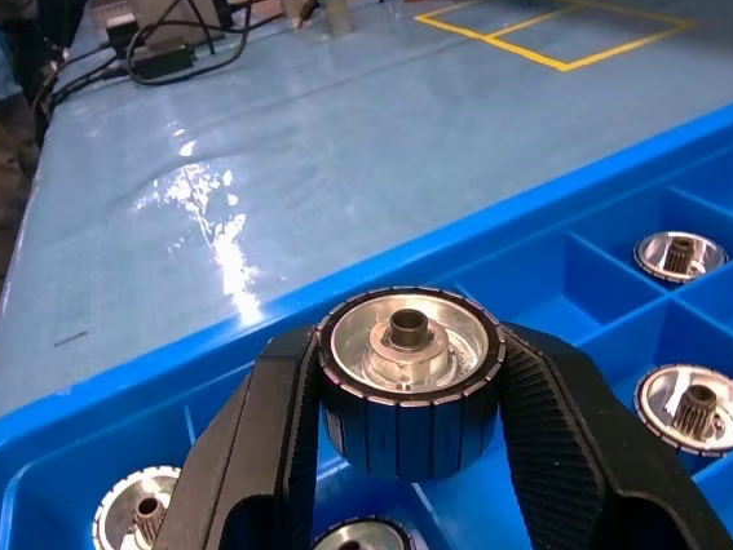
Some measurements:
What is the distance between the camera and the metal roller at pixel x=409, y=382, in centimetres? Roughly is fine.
9 centimetres
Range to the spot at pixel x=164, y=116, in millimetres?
539 millimetres
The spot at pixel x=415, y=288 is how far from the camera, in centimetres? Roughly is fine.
10 centimetres
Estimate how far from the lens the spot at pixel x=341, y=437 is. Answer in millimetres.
91 millimetres
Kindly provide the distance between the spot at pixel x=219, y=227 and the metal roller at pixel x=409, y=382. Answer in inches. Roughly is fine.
12 inches
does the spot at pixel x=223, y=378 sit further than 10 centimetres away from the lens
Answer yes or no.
yes
